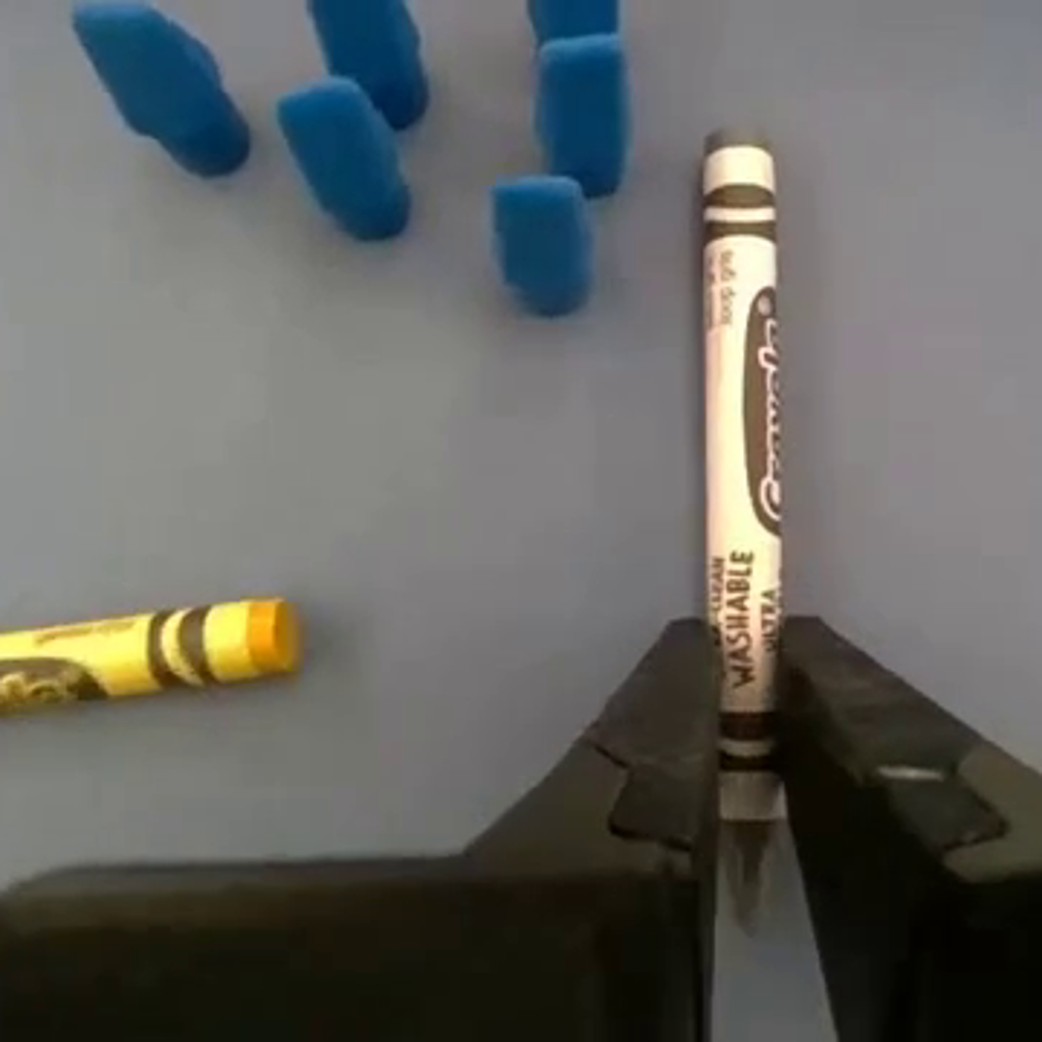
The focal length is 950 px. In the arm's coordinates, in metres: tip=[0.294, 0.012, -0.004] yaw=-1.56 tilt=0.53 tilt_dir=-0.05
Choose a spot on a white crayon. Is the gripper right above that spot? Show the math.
White crayon: pixel (742, 479)
Where the gripper would land: (746, 681)
Error right in the picture ≈ -0.002 m
Error up in the picture ≈ 0.023 m
Picture right, in the arm's axes = (cos(yaw), sin(yaw)) = (cos(-1.56), sin(-1.56)) = (0.011, -1.000)
Picture up, in the arm's axes = (-sin(yaw), cos(yaw)) = (1.000, 0.011)
Move = error right × picture right + error up × picture up = -0.002 × (0.011, -1.000) + 0.023 × (1.000, 0.011) = (0.023, 0.002) m
Goal = tip + move = (0.294, 0.012) + (0.023, 0.002) = (0.317, 0.014) m
Length of the move = √(0.023² + 0.002²) = 0.023 m
Lined up (within 0.02 m)? 0.023 ≥ 0.02, so no
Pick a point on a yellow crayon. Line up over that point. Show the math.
Yellow crayon: pixel (7, 672)
Where the gripper would land: (746, 681)
Error right in the picture ≈ -0.081 m
Error up in the picture ≈ 0.001 m
Picture right, in the arm's axes = (cos(yaw), sin(yaw)) = (cos(-1.56), sin(-1.56)) = (0.011, -1.000)
Picture up, in the arm's axes = (-sin(yaw), cos(yaw)) = (1.000, 0.011)
Move = error right × picture right + error up × picture up = -0.081 × (0.011, -1.000) + 0.001 × (1.000, 0.011) = (0.000, 0.081) m
Goal = tip + move = (0.294, 0.012) + (0.000, 0.081) = (0.294, 0.093) m
Length of the move = √(0.000² + 0.081²) = 0.081 m
Lined up already (within 0.02 m)? 0.081 ≥ 0.02, so no
